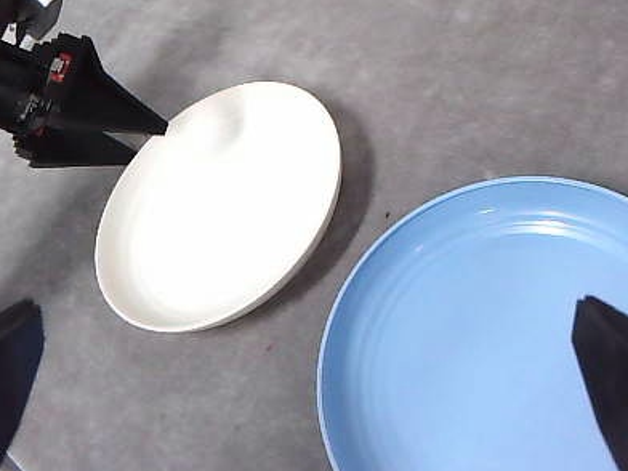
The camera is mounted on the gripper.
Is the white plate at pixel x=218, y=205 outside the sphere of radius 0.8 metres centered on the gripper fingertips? no
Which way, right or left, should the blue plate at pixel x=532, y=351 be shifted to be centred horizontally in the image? left
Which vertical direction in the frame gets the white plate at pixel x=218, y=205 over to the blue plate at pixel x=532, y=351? down
